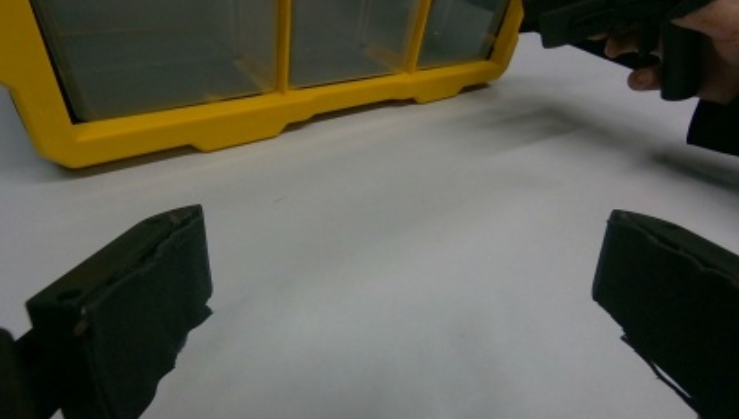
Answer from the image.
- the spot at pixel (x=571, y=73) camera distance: 504 millimeters.
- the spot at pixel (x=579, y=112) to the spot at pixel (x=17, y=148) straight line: 449 millimeters.
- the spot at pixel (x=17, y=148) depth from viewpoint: 211 millimeters.
